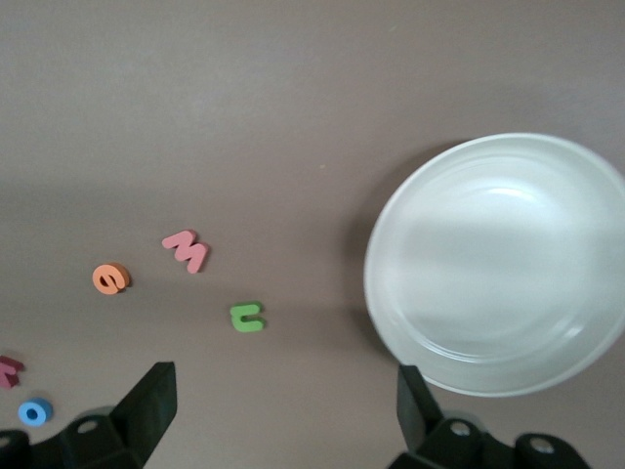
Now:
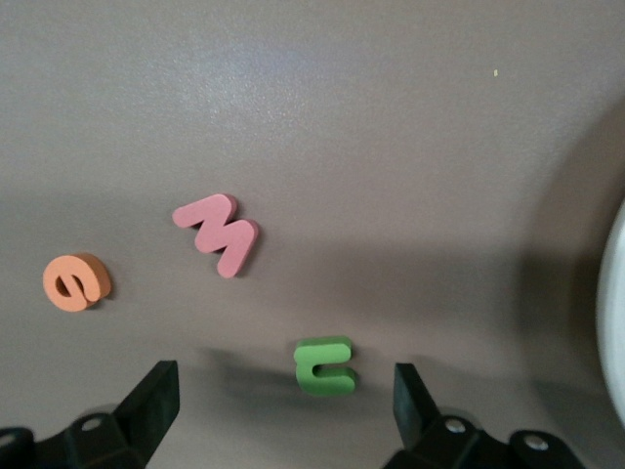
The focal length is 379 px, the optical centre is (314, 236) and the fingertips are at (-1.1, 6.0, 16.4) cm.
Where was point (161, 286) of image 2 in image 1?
[157, 279]
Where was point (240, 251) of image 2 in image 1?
[199, 260]
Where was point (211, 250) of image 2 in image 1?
[183, 259]
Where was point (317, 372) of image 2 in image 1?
[243, 319]
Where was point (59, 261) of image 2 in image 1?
[101, 267]
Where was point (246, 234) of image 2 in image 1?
[201, 251]
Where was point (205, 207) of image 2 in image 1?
[179, 237]
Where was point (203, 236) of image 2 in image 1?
[179, 252]
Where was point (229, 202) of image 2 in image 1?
[191, 235]
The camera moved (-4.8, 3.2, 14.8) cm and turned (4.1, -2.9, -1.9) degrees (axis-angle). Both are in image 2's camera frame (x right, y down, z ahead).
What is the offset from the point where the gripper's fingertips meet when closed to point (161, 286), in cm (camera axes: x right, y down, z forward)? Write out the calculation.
Match in image 1: (157, 279)
Lens distortion: small, but the parallax is too slight for a reliable depth
Estimated depth ~ 16.9 cm
Right of the camera = (x - centre x) * depth / focal length = (161 - 314) * 16.9 / 379 = -6.8 cm
Down from the camera = (y - centre y) * depth / focal length = (286 - 236) * 16.9 / 379 = 2.2 cm
Offset = (right, down, depth) - fingertips = (-6.8, 2.2, 16.9) - (-1.1, 6.0, 16.4) = (-5.7, -3.8, 0.5) cm
Would closing now pinch that exact spot? no
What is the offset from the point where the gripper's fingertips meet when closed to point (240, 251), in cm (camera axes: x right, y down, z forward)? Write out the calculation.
Match in image 1: (199, 260)
Lens distortion: small, but the parallax is too slight for a reliable depth
Estimated depth ~ 15.6 cm
Right of the camera = (x - centre x) * depth / focal length = (240 - 314) * 15.6 / 379 = -3.0 cm
Down from the camera = (y - centre y) * depth / focal length = (251 - 236) * 15.6 / 379 = 0.6 cm
Offset = (right, down, depth) - fingertips = (-3.0, 0.6, 15.6) - (-1.1, 6.0, 16.4) = (-1.9, -5.4, -0.8) cm
Would closing now pinch that exact spot? no
